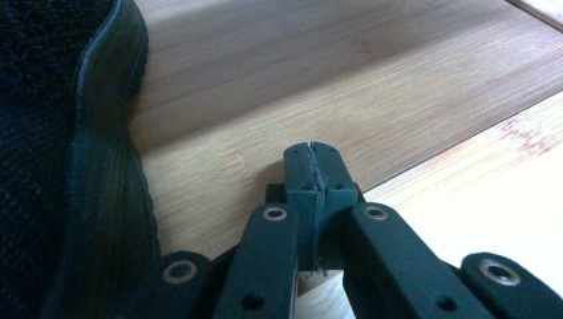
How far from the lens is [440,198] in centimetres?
11.5

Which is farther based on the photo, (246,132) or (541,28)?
(541,28)

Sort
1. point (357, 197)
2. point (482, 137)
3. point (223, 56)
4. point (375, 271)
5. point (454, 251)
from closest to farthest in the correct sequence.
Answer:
1. point (375, 271)
2. point (357, 197)
3. point (454, 251)
4. point (482, 137)
5. point (223, 56)

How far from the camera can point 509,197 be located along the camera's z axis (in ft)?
0.381

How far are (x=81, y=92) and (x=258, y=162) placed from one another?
0.067 m

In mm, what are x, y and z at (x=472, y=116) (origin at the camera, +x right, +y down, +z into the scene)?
(91, -21, 136)

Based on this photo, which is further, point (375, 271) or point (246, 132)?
point (246, 132)

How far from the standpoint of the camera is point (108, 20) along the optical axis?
124 mm

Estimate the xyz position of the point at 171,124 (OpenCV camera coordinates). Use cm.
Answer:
(-5.1, -1.7, 13.4)

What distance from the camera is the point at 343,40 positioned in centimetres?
16.5

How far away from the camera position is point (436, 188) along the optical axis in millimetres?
117

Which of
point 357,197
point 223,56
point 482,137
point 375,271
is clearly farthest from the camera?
point 223,56

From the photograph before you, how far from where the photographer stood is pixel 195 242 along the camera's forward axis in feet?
0.343

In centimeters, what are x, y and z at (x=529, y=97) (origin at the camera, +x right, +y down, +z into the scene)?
(12.3, -3.1, 14.2)

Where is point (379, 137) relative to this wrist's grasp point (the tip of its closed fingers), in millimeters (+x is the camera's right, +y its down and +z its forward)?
(34, -17, 16)

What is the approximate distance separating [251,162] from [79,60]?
0.237ft

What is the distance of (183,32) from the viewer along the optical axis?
17.0cm

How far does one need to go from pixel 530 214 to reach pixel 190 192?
0.135 m

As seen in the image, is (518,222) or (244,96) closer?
(518,222)

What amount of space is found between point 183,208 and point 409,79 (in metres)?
0.126

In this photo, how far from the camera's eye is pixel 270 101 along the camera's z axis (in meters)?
0.141

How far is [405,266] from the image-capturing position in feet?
0.178

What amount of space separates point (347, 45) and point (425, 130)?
67mm

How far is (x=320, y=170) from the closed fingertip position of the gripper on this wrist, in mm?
30

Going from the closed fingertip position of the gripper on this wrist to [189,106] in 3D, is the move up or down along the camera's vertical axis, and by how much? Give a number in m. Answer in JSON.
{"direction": "up", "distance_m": 0.033}

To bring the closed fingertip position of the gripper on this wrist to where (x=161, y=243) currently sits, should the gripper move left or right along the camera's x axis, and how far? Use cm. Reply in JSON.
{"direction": "left", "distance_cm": 5.2}

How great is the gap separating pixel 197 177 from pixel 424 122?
0.346ft
